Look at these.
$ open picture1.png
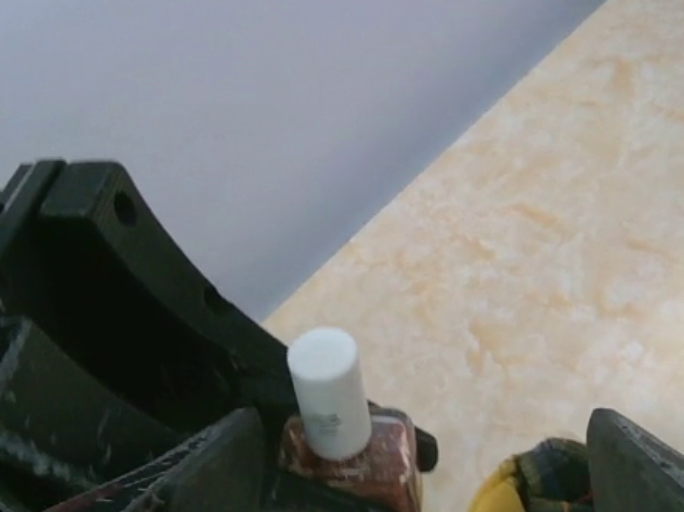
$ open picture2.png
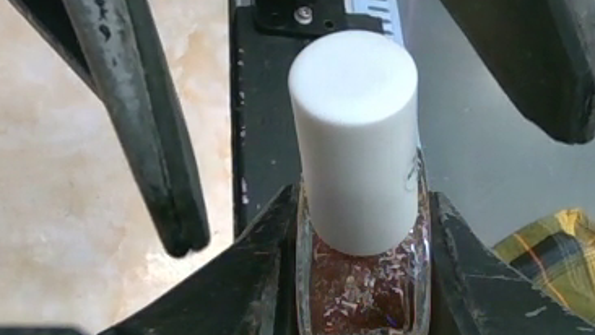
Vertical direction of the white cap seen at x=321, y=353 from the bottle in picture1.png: up
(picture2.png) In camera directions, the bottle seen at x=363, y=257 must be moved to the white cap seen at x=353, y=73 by 0.0 in left, 1.0 in up and 0.9 in back.
